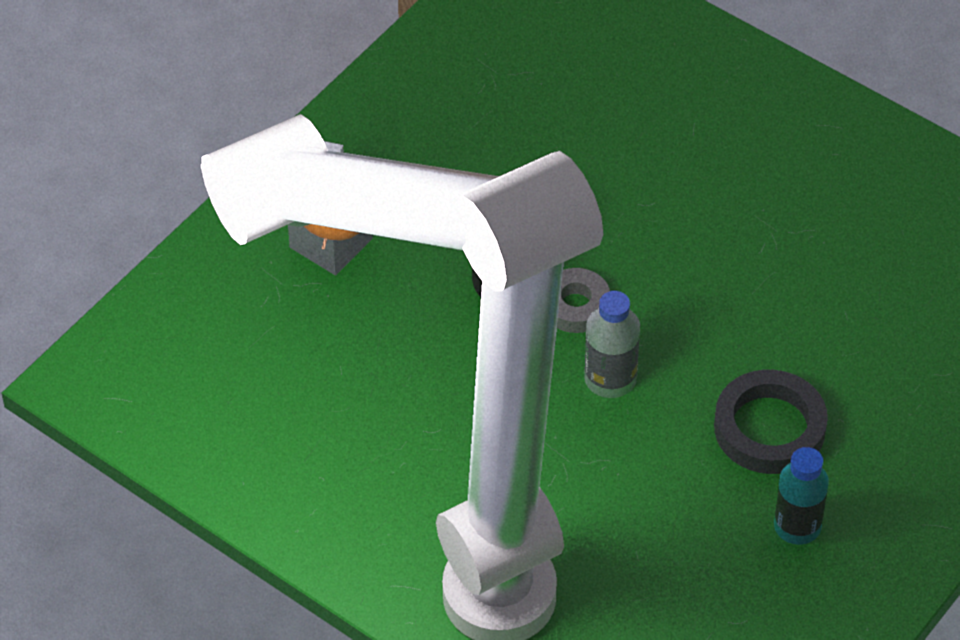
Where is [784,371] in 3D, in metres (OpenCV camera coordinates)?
(0.308, 0.052, 3.046)

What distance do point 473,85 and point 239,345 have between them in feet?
1.412

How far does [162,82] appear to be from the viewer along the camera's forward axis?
456.6cm

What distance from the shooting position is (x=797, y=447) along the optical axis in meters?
2.989

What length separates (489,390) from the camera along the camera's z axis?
2.567m

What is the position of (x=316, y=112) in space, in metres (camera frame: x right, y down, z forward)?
(-0.179, -0.227, 3.292)

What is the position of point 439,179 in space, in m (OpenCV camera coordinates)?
(-0.033, -0.113, 2.432)

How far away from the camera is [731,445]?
2.993m

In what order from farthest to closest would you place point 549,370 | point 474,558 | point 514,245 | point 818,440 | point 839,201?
point 839,201
point 818,440
point 474,558
point 549,370
point 514,245

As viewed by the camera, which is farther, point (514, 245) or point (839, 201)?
point (839, 201)

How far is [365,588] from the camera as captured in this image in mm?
2919

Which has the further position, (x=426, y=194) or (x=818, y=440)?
(x=818, y=440)

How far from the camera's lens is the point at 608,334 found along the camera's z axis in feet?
9.791

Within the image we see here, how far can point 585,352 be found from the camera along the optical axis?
3.038m

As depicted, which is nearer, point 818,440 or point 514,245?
point 514,245

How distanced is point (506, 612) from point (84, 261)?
1.650 meters

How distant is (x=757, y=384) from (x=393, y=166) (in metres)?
0.692

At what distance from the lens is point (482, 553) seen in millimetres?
2773

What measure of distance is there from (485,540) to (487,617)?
0.373 feet

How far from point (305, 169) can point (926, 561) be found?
0.801 m

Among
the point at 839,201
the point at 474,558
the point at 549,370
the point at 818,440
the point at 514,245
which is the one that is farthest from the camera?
the point at 839,201

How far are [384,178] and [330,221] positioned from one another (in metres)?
0.076

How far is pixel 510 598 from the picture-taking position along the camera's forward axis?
2.856 meters
